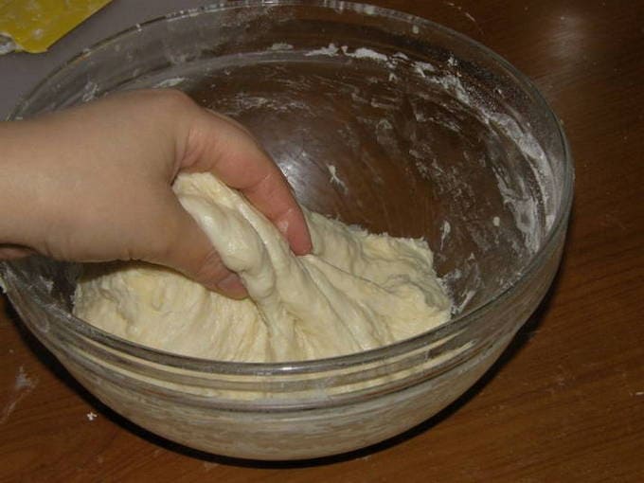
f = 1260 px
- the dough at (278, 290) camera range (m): 0.63
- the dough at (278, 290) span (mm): 185
